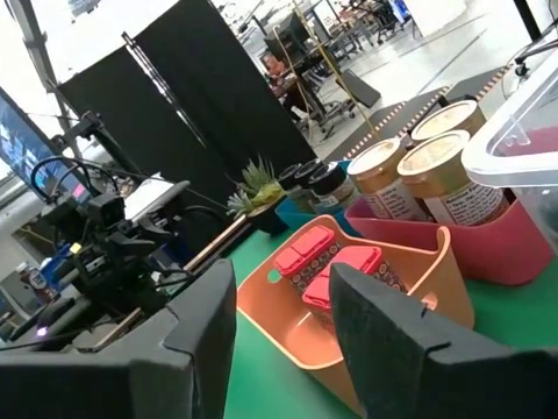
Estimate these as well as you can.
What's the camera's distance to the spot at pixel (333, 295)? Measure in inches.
4.0

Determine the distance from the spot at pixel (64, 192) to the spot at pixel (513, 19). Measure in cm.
439.8

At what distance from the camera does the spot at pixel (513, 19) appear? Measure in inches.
146.5

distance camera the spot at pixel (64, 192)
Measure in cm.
59.8

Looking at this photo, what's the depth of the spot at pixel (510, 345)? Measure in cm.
27.9

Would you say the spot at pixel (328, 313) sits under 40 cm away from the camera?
Yes

